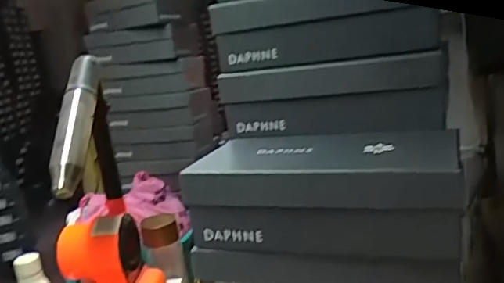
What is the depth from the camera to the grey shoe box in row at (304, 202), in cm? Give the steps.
Edge pixels: (182, 193), (464, 193)
True span across the line of sight ≈ 34.0 cm
Apparent span = 464 − 182 = 282 px
Focal length ≈ 490 px
Distance from the camera = focal length × true span / apparent span = 490 × 34.0 / 282 = 59.1 cm
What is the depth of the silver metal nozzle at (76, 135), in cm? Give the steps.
Edge pixels: (92, 55), (58, 199)
True span across the line of sight ≈ 24.9 cm
Apparent span = √((92 − 58)² + (199 − 55)²) = 148 px
Distance from the camera = focal length × true span / apparent span = 490 × 24.9 / 148 = 82.4 cm
